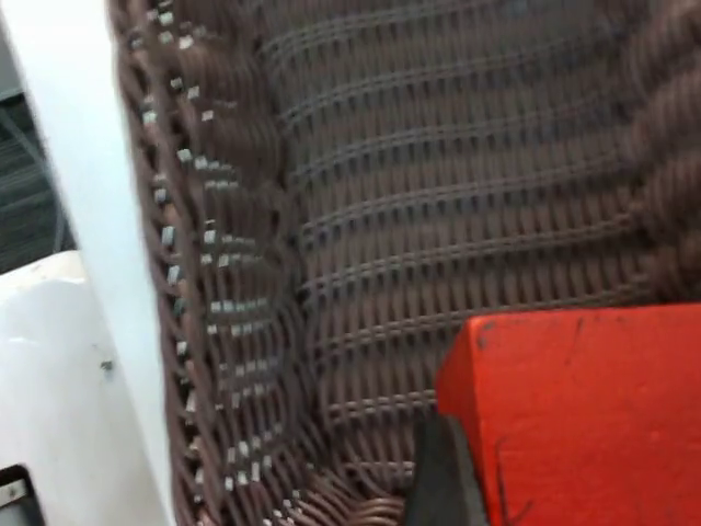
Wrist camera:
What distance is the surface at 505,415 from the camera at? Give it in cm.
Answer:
Roughly 9.2 cm from the viewpoint.
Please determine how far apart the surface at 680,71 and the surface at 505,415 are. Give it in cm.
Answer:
Roughly 16.6 cm.
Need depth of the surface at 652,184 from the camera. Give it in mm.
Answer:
The depth is 226 mm.
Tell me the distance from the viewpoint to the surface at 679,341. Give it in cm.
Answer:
I'd estimate 9.5 cm.
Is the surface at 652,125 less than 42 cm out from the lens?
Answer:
Yes.
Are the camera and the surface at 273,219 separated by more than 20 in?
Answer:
No.
